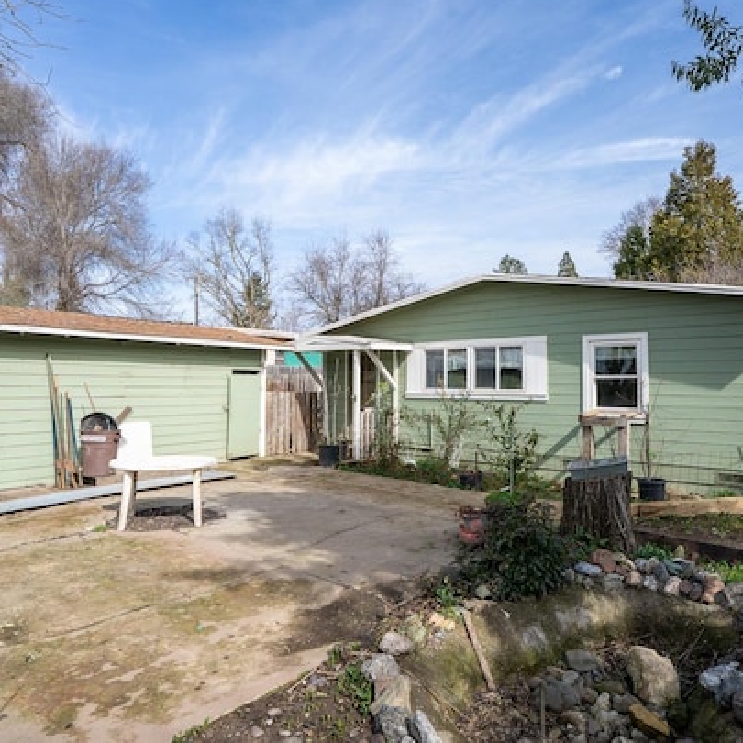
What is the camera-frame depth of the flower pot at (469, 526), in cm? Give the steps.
Edge pixels: (471, 506), (471, 546)
Real span across the line of sight ~ 33.9 cm
Span in the image = 546 - 506 = 40 px
Focal length ~ 570 px
Distance from the camera = focal length * real span / span in the image = 570 * 33.9 / 40 = 483.1 cm
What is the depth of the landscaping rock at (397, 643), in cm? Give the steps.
Edge pixels: (378, 643), (413, 643)
Real span across the line of sight ~ 19.4 cm
Span in the image = 413 - 378 = 35 px
Distance from the camera = focal length * real span / span in the image = 570 * 19.4 / 35 = 315.9 cm
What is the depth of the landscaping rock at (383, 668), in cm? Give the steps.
Edge pixels: (361, 669), (400, 669)
Real span across the line of sight ~ 20.0 cm
Span in the image = 400 - 361 = 39 px
Distance from the camera = focal length * real span / span in the image = 570 * 20.0 / 39 = 292.3 cm
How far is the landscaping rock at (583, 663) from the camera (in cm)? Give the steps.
Edge pixels: (565, 661), (603, 661)
Real span across the line of sight ~ 23.4 cm
Span in the image = 603 - 565 = 38 px
Distance from the camera = focal length * real span / span in the image = 570 * 23.4 / 38 = 351.0 cm
